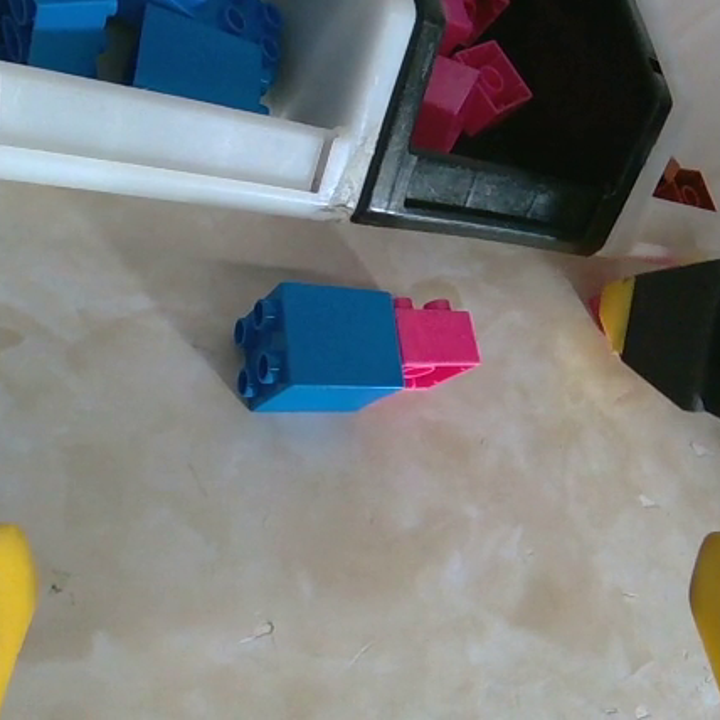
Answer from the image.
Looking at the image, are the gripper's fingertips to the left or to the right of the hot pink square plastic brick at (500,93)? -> Left
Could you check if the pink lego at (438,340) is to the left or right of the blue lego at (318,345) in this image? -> Right
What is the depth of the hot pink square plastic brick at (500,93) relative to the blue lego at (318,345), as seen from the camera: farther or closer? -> Farther
